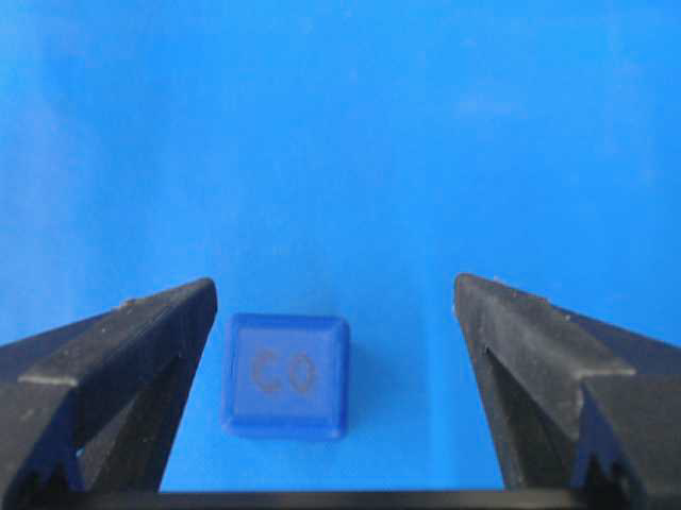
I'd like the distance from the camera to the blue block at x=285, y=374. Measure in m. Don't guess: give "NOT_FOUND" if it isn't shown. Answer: 0.222 m
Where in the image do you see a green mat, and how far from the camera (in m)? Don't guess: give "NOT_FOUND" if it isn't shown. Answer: NOT_FOUND
